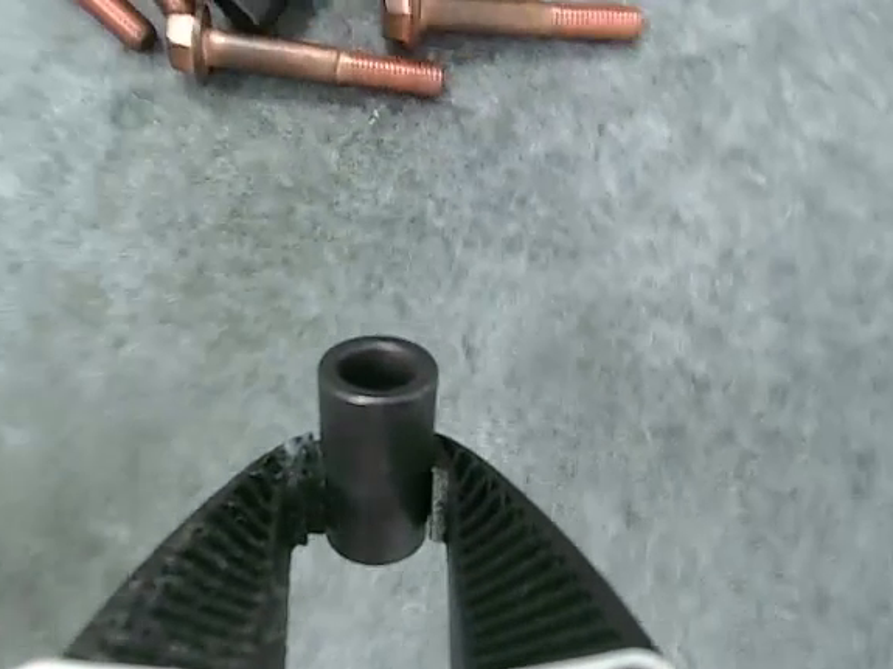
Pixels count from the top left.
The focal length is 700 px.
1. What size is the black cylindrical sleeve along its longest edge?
about 1.6 inches
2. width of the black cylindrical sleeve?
about 0.8 inches
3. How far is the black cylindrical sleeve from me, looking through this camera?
about 4.5 inches
